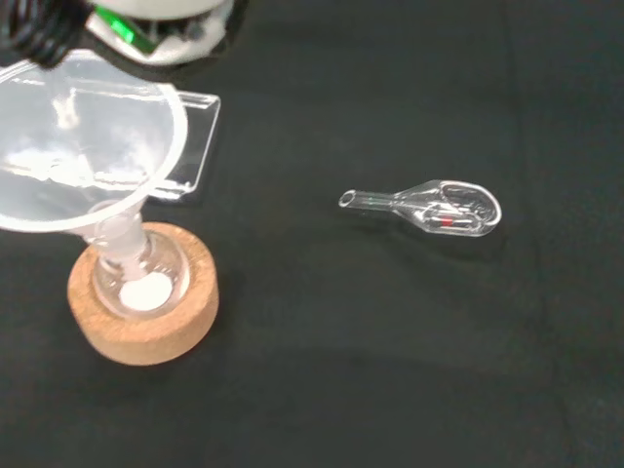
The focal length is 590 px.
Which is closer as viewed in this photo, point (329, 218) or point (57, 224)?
point (57, 224)

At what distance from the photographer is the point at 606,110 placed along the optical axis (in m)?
0.493

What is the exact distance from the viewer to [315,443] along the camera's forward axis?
0.316 metres

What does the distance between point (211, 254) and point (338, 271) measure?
82 millimetres

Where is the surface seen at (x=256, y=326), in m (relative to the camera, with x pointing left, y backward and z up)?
(0.034, -0.353, -0.054)

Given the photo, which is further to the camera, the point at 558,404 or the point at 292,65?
the point at 292,65

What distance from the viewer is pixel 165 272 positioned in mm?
326

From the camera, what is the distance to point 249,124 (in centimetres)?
45.1

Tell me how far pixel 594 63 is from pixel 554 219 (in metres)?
0.193

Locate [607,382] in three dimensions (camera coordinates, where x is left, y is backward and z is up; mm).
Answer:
(-171, -350, -86)

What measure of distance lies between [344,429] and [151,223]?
0.161m

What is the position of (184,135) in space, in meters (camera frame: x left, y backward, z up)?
(0.049, -0.227, 0.038)

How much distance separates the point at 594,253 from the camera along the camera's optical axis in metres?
0.405

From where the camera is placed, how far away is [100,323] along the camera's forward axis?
0.315 meters

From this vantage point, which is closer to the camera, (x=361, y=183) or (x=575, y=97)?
(x=361, y=183)

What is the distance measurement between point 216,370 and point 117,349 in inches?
2.15

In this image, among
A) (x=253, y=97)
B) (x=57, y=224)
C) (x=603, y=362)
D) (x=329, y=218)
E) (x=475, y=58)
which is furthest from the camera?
(x=475, y=58)

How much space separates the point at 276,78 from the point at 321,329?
227 mm

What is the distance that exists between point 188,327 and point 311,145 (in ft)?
0.590

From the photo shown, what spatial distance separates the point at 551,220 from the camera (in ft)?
1.373

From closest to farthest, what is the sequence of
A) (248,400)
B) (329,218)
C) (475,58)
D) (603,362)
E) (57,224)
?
(57,224) < (248,400) < (603,362) < (329,218) < (475,58)

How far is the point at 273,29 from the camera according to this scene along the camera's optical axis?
1.709ft

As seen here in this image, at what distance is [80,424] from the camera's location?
0.312 metres
